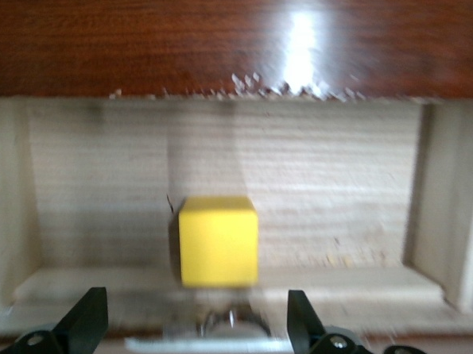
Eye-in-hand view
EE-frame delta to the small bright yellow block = Right: 0.009 m; up: 0.030 m; forward: 0.034 m
